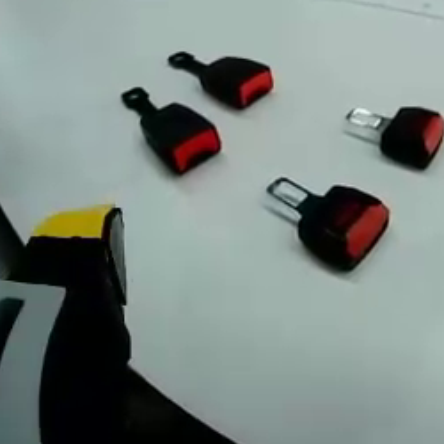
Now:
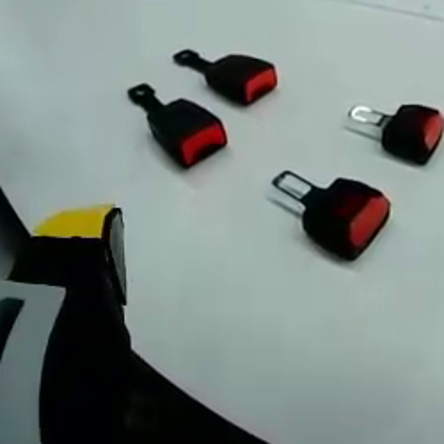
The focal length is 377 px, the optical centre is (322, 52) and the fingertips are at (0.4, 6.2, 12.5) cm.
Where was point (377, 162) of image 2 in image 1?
[375, 167]
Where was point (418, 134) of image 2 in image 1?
[418, 137]
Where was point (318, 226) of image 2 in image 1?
[314, 236]
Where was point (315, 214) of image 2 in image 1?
[311, 222]
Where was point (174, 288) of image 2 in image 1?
[172, 292]
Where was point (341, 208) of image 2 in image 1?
[338, 217]
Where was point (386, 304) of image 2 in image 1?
[384, 315]
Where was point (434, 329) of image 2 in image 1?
[433, 340]
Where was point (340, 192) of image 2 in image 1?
[336, 200]
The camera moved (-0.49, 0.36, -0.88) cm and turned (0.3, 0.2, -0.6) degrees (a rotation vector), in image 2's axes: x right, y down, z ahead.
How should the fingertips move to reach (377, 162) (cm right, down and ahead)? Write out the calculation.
Match in image 1: (375, 167)
Lens distortion: small
With the camera's turn undone = (375, 167) rotated by (-0.3, -0.2, 0.6) degrees = (373, 170)
Disparity in y = 170 - 162 = 8 px, too small to triangulate
Estimated depth ≈ 33.1 cm
Right of the camera ≈ 5.0 cm
Down from the camera ≈ 10.0 cm
From the fingertips = (right, down, depth) - fingertips = (5.0, 10.0, 33.1) - (0.4, 6.2, 12.5) = (4.6, 3.8, 20.6) cm
Is that point where the fingertips would close? no
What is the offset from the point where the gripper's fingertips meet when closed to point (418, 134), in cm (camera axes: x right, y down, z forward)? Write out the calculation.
Match in image 1: (418, 137)
Lens distortion: small
With the camera's turn undone = (418, 137) rotated by (-0.3, -0.2, 0.6) degrees = (416, 140)
Disparity in y = 140 - 134 = 6 px, too small to triangulate
Estimated depth ≈ 32.3 cm
Right of the camera ≈ 8.6 cm
Down from the camera ≈ 7.3 cm
From the fingertips = (right, down, depth) - fingertips = (8.6, 7.3, 32.3) - (0.4, 6.2, 12.5) = (8.2, 1.1, 19.8) cm
Is that point where the fingertips would close? no
